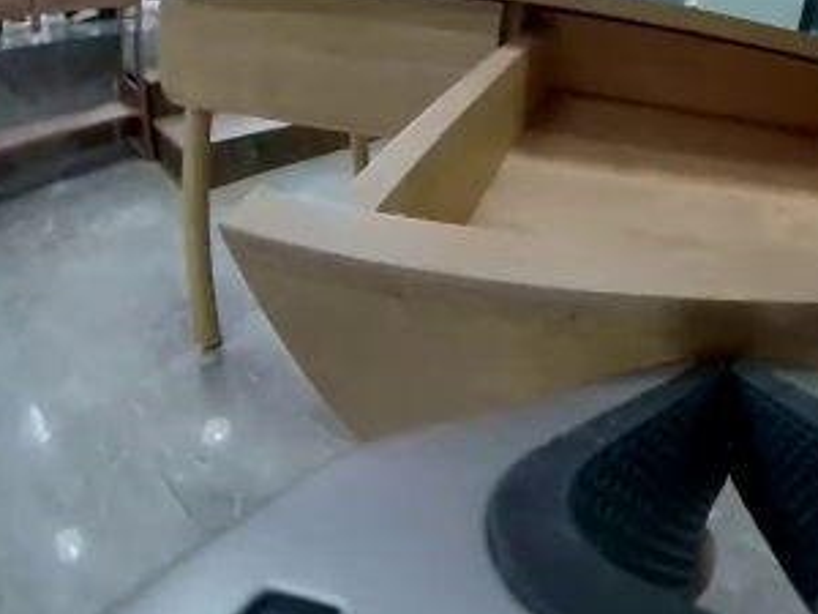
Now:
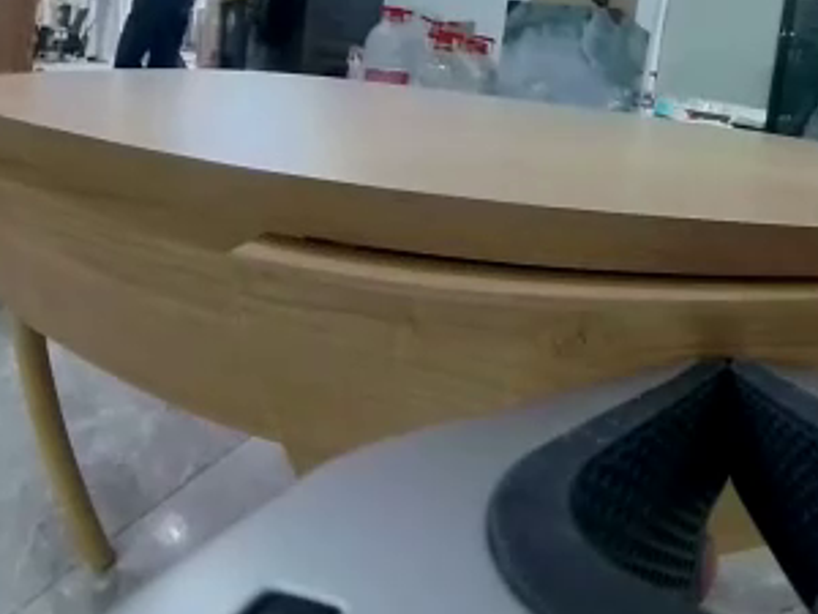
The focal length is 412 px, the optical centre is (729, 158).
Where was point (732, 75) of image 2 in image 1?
[765, 11]
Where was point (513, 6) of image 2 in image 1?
out of view
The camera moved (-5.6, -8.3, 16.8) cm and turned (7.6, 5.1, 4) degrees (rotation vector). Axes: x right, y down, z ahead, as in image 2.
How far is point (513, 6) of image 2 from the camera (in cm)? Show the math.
In image 1: out of view, so can't triangulate
Depth: about 156.4 cm
